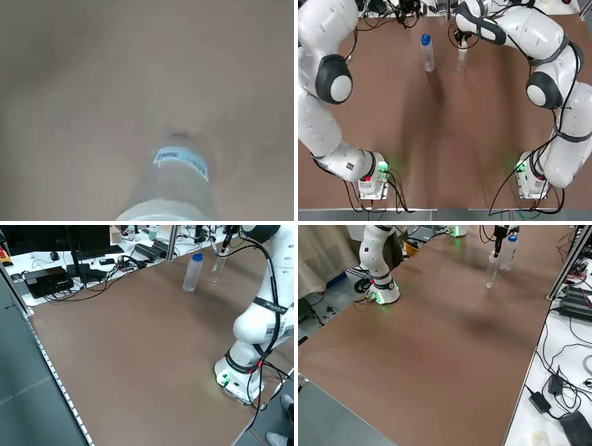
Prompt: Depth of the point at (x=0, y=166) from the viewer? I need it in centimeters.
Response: The depth is 39.8 centimetres.

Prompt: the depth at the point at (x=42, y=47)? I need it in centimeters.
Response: The point at (x=42, y=47) sits about 38.5 centimetres away.

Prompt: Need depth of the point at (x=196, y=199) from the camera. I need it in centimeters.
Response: The camera is 19.0 centimetres from the point at (x=196, y=199).

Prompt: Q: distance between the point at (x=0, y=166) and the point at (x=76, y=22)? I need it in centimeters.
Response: It comes to 16.5 centimetres.

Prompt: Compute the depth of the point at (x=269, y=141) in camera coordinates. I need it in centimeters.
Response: 37.0 centimetres, roughly.

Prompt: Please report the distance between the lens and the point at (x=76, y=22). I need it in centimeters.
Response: 38.0 centimetres from the camera.

